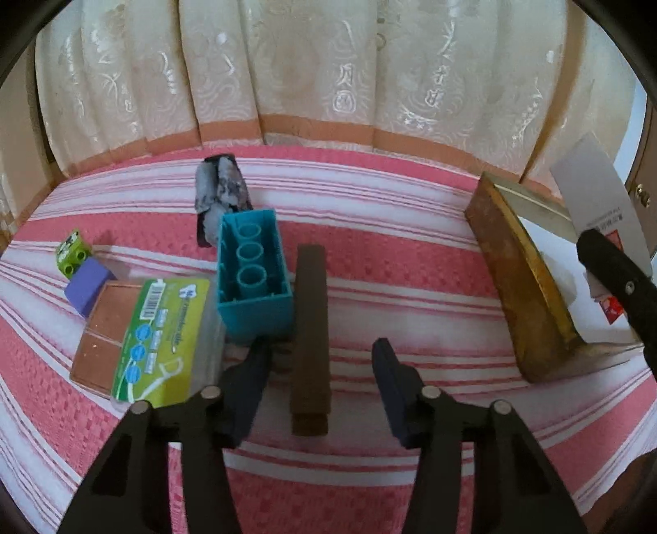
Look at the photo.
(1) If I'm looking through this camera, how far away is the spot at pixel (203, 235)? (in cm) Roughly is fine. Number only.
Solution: 14
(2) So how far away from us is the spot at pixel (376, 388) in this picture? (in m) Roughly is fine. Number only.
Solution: 0.12
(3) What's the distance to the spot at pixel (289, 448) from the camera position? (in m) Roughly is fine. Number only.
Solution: 0.10
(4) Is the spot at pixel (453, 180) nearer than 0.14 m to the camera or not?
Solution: No
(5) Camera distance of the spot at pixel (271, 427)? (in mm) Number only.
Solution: 103
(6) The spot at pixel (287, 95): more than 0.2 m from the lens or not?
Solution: Yes
